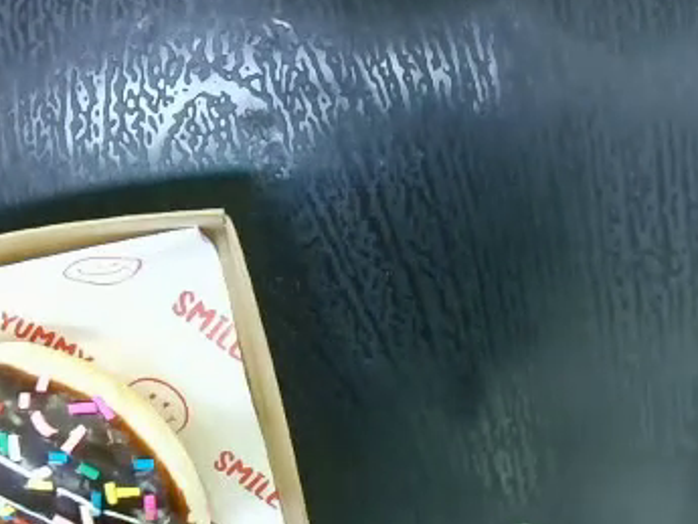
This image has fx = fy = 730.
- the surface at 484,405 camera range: 18.0 cm
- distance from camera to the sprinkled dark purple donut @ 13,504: 13.7 cm
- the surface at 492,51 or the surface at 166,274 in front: The surface at 166,274
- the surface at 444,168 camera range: 16.2 cm
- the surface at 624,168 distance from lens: 16.2 cm
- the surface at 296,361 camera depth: 17.6 cm
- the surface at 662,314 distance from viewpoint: 17.2 cm
